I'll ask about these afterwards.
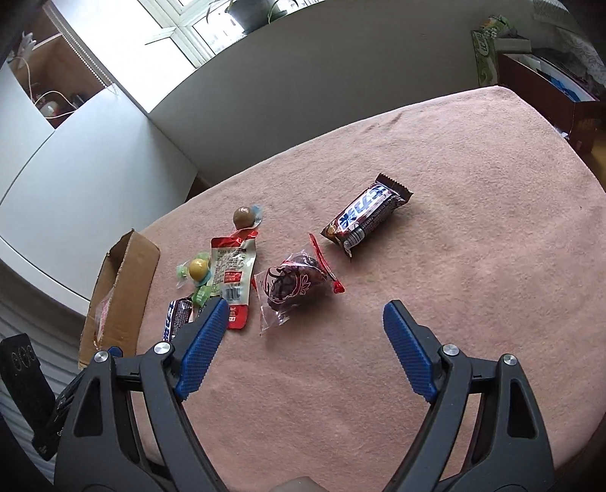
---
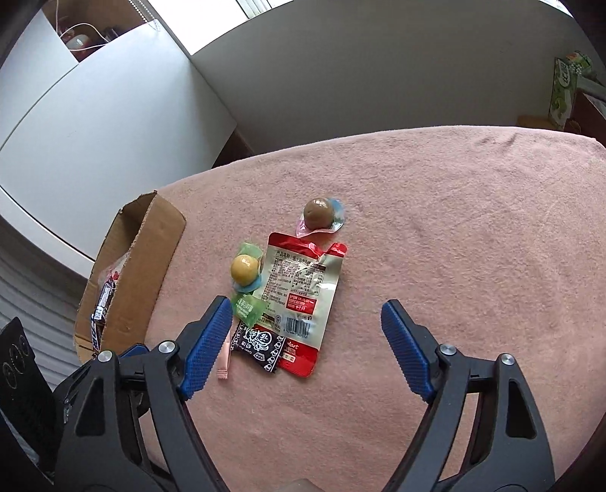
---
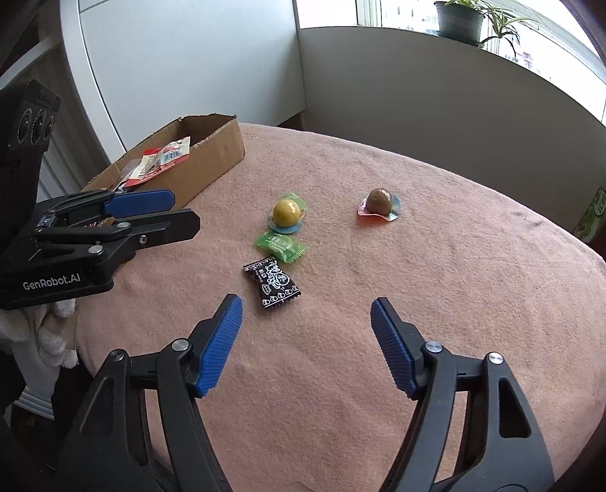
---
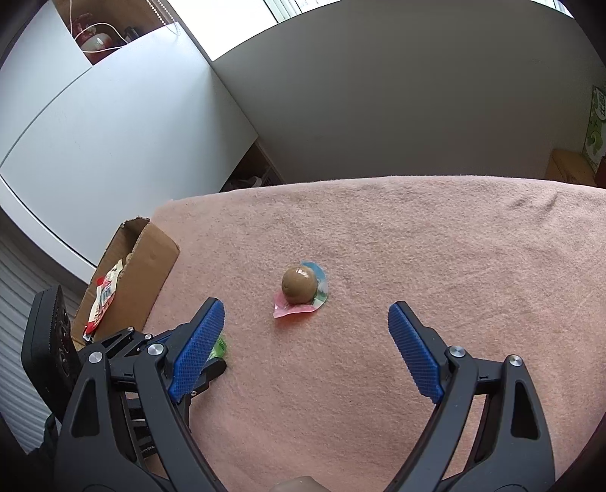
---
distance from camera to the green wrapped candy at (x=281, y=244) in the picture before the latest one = 20 centimeters.
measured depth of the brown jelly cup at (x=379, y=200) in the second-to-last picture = 21 centimeters.
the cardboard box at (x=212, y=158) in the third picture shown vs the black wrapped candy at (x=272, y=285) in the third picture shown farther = The cardboard box.
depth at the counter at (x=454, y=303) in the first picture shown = 12 centimeters.
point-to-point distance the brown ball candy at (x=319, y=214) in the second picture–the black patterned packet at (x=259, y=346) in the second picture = 11 centimeters.
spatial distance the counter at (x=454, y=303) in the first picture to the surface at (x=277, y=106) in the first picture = 71 centimeters.
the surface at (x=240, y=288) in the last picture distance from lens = 20 centimeters.
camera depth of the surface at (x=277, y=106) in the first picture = 64 centimeters.
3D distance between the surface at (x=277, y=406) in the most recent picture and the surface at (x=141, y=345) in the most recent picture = 13 centimeters.
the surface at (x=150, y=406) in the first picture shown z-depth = 4 centimeters.
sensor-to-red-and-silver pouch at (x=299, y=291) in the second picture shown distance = 16 centimeters.
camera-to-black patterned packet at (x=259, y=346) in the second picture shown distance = 16 centimeters.
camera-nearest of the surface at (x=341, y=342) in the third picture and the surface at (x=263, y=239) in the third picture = The surface at (x=341, y=342) in the third picture.
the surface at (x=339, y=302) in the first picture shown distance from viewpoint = 17 centimeters.
